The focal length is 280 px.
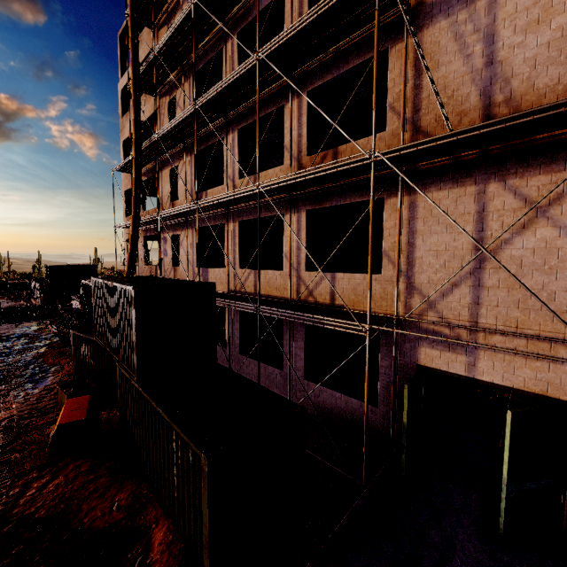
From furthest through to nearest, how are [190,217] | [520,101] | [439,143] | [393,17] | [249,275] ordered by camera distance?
[190,217] > [249,275] > [393,17] > [520,101] > [439,143]

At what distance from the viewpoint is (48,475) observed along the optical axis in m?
7.91

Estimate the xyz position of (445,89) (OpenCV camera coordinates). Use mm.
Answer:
(3892, -4660, 6824)

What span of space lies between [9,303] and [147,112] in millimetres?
36874

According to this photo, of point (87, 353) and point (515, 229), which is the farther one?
point (87, 353)

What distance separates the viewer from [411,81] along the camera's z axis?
7.35 metres

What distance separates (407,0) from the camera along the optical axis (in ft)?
23.2

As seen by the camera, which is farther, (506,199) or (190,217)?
(190,217)

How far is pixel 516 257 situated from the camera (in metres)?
6.05

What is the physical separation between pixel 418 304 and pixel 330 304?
2859 millimetres

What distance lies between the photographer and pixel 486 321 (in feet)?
21.3

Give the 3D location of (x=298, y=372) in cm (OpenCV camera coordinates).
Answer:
(55, 338, 1075)

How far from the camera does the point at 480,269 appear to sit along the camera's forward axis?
651 cm

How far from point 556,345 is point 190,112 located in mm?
14475

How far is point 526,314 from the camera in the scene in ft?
19.6

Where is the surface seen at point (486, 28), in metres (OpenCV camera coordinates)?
(4.45, -5.57, 6.20)

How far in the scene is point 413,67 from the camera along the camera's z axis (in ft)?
24.0

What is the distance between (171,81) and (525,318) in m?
19.8

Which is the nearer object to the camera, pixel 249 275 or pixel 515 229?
pixel 515 229

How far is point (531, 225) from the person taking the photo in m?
5.86

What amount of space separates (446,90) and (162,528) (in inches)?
469

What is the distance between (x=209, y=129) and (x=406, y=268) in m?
12.0

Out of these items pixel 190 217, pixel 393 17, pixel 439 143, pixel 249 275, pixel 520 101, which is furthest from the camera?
pixel 190 217
